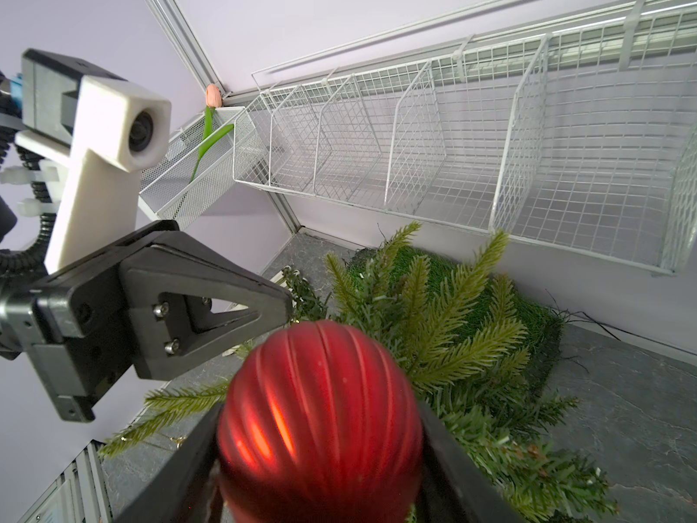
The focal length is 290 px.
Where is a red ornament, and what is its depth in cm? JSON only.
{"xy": [319, 431], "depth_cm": 6.4}
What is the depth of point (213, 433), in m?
0.074
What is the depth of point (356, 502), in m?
0.062
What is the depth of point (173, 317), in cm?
15.2
